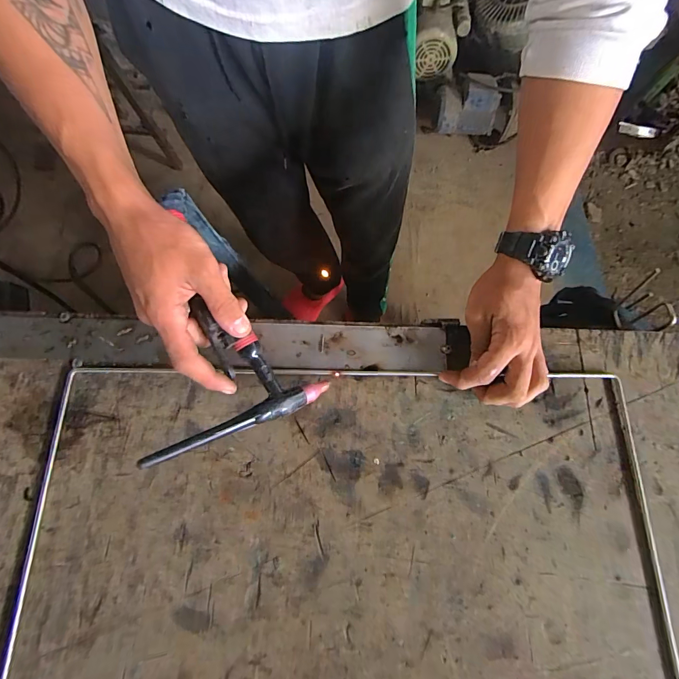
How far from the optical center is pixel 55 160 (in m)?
1.487

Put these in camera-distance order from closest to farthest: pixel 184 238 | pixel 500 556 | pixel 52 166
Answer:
pixel 184 238
pixel 500 556
pixel 52 166

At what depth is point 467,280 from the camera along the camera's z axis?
1.223 meters

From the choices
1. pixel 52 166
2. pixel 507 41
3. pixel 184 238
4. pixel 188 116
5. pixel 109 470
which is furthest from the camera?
pixel 52 166

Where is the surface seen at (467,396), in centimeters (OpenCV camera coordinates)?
(13.1, 5.8, 36.9)

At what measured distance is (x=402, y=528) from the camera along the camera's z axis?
1.108 feet

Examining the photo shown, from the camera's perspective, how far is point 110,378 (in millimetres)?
393

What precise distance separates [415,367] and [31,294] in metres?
0.946

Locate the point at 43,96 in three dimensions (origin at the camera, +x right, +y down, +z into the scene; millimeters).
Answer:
(-202, -166, 267)

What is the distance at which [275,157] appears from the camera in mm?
556

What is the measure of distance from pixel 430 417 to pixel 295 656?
23.4 centimetres

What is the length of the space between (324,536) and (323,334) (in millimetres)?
192

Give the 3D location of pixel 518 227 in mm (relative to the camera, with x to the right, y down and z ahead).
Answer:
(165, -102, 335)

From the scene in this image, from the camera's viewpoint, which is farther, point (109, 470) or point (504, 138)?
point (504, 138)

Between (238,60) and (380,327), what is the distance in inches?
13.23

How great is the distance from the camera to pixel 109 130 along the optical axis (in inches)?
11.34

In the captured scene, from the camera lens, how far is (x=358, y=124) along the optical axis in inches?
19.04

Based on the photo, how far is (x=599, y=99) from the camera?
11.27 inches

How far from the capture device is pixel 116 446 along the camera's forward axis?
370 mm

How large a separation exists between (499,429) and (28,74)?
46.5 cm

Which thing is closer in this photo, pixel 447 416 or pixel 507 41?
pixel 447 416

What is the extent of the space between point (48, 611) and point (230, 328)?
29.1cm
